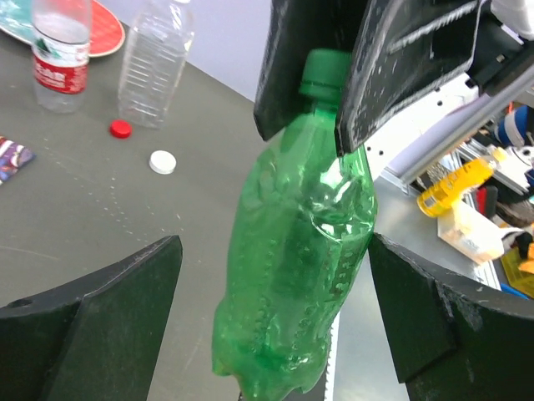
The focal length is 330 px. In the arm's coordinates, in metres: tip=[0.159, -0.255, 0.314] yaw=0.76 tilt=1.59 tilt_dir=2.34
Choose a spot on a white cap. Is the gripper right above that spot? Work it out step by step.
White cap: pixel (162, 163)
Where the gripper would land: (273, 243)
Offset right in the image ≈ -0.064 m
Offset up in the image ≈ 0.305 m
Image right, in the arm's axes = (cos(yaw), sin(yaw)) = (cos(0.76), sin(0.76)) = (0.725, 0.689)
Image up, in the arm's axes = (-sin(yaw), cos(yaw)) = (-0.689, 0.725)
Move = offset right × image right + offset up × image up = -0.064 × (0.725, 0.689) + 0.305 × (-0.689, 0.725) = (-0.257, 0.177) m
Target = tip + move = (0.159, -0.255) + (-0.257, 0.177) = (-0.098, -0.078) m
Length of the move = √((-0.257)² + 0.177²) = 0.312 m
Lined up (within 0.02 m)? 0.312 ≥ 0.02, so no
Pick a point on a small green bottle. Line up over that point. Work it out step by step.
Small green bottle: pixel (304, 221)
Where the gripper would land: (273, 243)
Offset right in the image ≈ -0.003 m
Offset up in the image ≈ -0.011 m, after correcting for the viewing angle (in raw pixels, the point is above the landing spot)
Image right, in the arm's axes = (cos(yaw), sin(yaw)) = (cos(0.76), sin(0.76)) = (0.725, 0.689)
Image up, in the arm's axes = (-sin(yaw), cos(yaw)) = (-0.689, 0.725)
Move = offset right × image right + offset up × image up = -0.003 × (0.725, 0.689) + (-0.011) × (-0.689, 0.725) = (0.005, -0.010) m
Target = tip + move = (0.159, -0.255) + (0.005, -0.010) = (0.164, -0.265) m
Length of the move = √(0.005² + (-0.010)²) = 0.011 m
Lined up before moving (within 0.02 m)? 0.011 < 0.02, so yes
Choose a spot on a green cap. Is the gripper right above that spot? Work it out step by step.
Green cap: pixel (327, 67)
Where the gripper would land: (273, 243)
Offset right in the image ≈ -0.011 m, after correcting for the viewing angle (in raw pixels, the point is right of the landing spot)
Offset up in the image ≈ 0.033 m
Image right, in the arm's axes = (cos(yaw), sin(yaw)) = (cos(0.76), sin(0.76)) = (0.725, 0.689)
Image up, in the arm's axes = (-sin(yaw), cos(yaw)) = (-0.689, 0.725)
Move = offset right × image right + offset up × image up = -0.011 × (0.725, 0.689) + 0.033 × (-0.689, 0.725) = (-0.031, 0.016) m
Target = tip + move = (0.159, -0.255) + (-0.031, 0.016) = (0.128, -0.239) m
Length of the move = √((-0.031)² + 0.016²) = 0.035 m
Lined up (within 0.02 m)? 0.035 ≥ 0.02, so no
